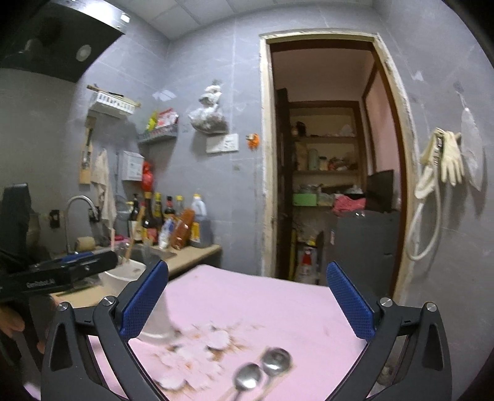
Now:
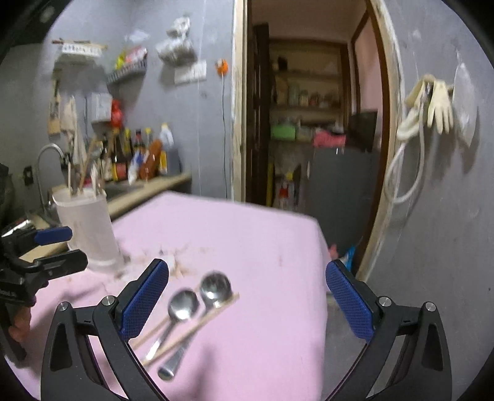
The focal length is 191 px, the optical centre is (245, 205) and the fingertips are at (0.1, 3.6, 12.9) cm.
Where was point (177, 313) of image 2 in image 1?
[244, 383]
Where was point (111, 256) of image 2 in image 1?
[162, 331]
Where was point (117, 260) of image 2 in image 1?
[169, 334]
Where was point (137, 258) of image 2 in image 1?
[189, 333]
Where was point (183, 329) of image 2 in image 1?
[251, 397]
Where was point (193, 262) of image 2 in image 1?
[247, 338]
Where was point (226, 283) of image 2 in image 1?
[287, 356]
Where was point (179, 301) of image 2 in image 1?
[244, 374]
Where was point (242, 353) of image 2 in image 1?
out of view
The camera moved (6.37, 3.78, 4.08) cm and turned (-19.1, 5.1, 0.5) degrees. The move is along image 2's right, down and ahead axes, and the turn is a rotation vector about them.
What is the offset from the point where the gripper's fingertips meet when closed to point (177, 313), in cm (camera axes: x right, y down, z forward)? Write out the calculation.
Match in image 1: (244, 383)
Lens distortion: too large to triangulate
Depth by eye ~ 19.1 cm
Right of the camera ~ -8.0 cm
Down from the camera ~ 12.9 cm
From the fingertips = (right, down, depth) - fingertips = (-8.0, 12.9, 19.1) - (0.1, 3.6, 12.9) = (-8.1, 9.3, 6.2) cm
If I closed now, would that point be between the fingertips? no
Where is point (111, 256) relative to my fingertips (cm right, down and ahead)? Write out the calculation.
Match in image 1: (162, 331)
Lens distortion: too large to triangulate
Depth by eye ~ 24.8 cm
Right of the camera ~ -22.0 cm
Down from the camera ~ 8.4 cm
From the fingertips = (right, down, depth) - fingertips = (-22.0, 8.4, 24.8) - (0.1, 3.6, 12.9) = (-22.1, 4.8, 11.9) cm
If I closed now, would that point be between the fingertips? no
